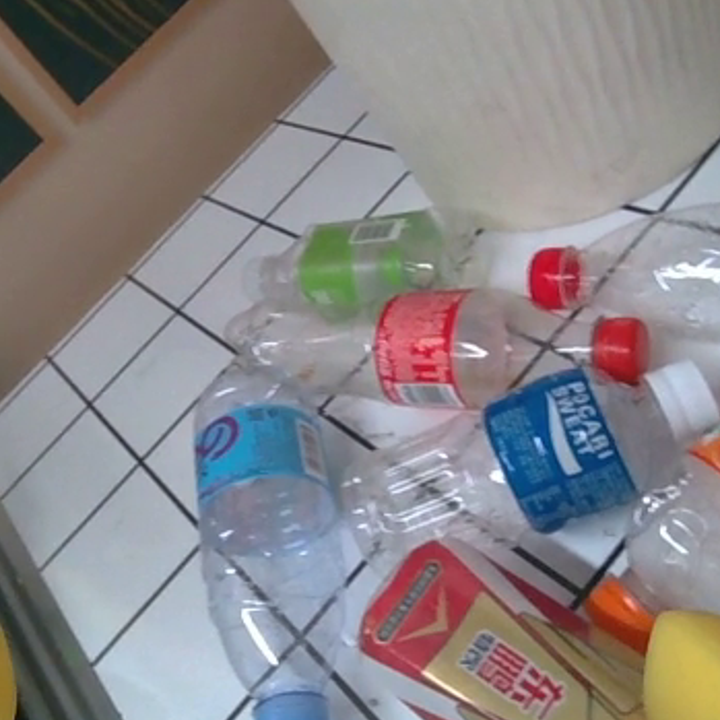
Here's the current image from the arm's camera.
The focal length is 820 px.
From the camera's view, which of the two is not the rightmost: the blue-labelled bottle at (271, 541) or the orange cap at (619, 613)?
The blue-labelled bottle
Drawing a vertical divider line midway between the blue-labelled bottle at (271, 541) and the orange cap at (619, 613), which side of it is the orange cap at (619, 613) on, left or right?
Right
